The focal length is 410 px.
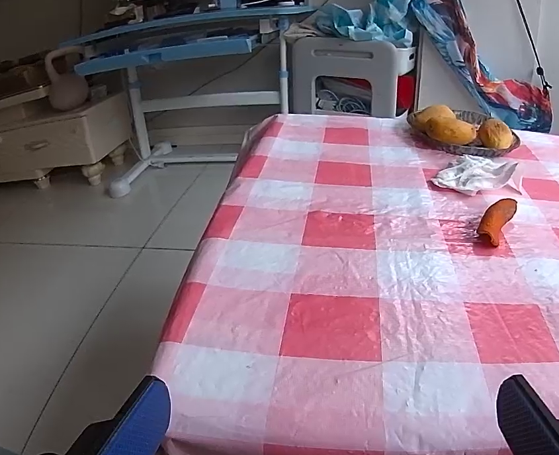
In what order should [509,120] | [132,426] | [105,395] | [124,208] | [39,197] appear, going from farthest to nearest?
1. [39,197]
2. [124,208]
3. [509,120]
4. [105,395]
5. [132,426]

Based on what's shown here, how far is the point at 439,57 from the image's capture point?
1150mm

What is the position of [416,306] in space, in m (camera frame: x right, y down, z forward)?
(0.084, 0.048, 0.238)

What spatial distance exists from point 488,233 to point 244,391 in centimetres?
21.8

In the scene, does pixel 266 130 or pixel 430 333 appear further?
pixel 266 130

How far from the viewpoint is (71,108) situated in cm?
136.2

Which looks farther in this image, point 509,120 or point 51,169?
point 51,169

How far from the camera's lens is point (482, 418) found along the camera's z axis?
0.163 meters

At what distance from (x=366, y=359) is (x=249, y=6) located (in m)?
1.335

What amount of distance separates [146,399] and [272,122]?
47.6 centimetres

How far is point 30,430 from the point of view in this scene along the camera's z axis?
0.605 m

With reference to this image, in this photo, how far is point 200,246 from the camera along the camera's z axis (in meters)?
0.307

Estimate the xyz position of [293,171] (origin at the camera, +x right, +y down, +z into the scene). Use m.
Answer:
(0.014, -0.057, 0.416)

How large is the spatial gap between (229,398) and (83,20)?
6.089ft

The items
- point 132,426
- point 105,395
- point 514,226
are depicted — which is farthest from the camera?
point 105,395

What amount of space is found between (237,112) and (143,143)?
0.396 meters

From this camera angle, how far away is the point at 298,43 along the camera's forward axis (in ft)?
4.009

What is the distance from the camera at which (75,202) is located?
1.388m

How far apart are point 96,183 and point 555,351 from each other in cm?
160.0

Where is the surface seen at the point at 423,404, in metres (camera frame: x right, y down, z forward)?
(0.069, 0.086, 0.176)

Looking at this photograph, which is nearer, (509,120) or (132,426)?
(132,426)

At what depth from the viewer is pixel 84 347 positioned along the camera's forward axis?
2.600ft

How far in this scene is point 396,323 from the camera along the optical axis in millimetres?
227
